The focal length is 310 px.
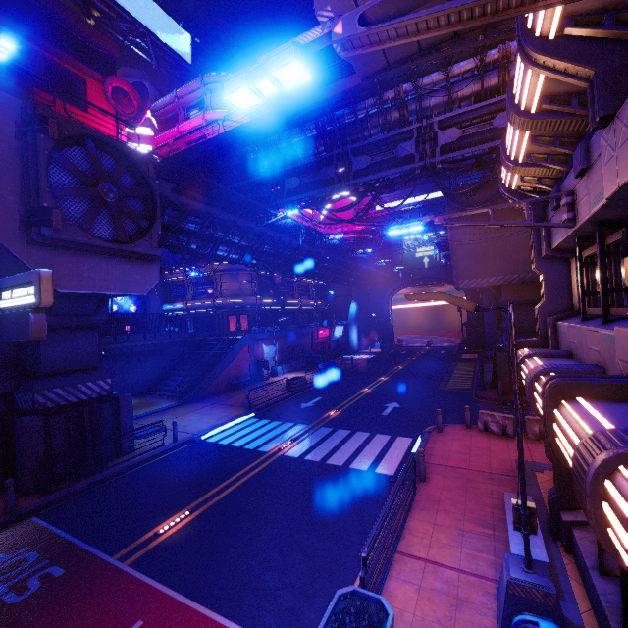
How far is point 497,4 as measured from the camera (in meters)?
1.70

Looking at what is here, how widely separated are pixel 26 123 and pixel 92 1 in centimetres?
3626

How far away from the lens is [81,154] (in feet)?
36.4

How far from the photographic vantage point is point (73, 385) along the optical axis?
1321cm

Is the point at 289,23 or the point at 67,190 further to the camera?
the point at 289,23

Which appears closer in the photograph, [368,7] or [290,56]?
[368,7]

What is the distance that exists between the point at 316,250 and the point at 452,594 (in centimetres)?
2583

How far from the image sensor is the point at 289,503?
10180 mm

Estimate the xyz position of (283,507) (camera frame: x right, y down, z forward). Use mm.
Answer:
(-983, 6162, 9984)

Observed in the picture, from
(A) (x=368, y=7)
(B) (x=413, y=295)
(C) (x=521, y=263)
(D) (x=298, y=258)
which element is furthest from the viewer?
(D) (x=298, y=258)

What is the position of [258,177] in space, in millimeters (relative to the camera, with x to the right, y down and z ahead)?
(-4042, -9979, 22891)

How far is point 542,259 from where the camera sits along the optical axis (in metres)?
7.72

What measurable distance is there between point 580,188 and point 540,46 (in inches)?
97.7

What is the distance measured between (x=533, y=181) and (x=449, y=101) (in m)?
13.1

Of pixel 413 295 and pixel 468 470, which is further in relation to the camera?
pixel 468 470

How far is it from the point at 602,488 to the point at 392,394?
2208cm

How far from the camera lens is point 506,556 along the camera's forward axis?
598 cm

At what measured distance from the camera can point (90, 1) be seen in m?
31.7

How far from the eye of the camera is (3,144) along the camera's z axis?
9617 millimetres

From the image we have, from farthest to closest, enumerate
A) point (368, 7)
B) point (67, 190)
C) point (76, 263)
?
1. point (76, 263)
2. point (67, 190)
3. point (368, 7)

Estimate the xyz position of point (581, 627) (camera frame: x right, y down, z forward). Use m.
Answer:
(4.74, 5.55, 5.56)

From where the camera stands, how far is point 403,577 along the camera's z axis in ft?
22.5

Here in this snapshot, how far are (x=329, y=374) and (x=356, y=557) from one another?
2403cm
